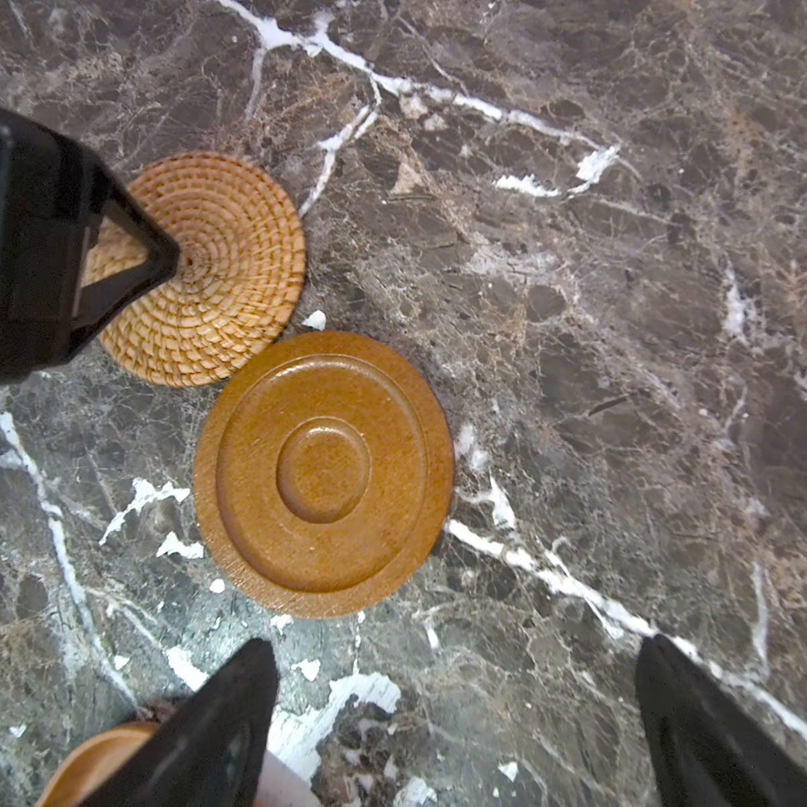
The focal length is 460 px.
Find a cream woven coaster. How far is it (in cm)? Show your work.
Position in the image: (189, 331)
Endpoints: (187, 385), (230, 157)
Span in the image = √((230 − 187)² + (385 − 157)²) = 232 px
True span ≈ 10.5 cm
Depth = focal length × true span ÷ span in the image = 460 × 10.5 ÷ 232 = 20.8 cm
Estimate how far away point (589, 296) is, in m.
0.20
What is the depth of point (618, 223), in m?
0.20
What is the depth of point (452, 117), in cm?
21.4
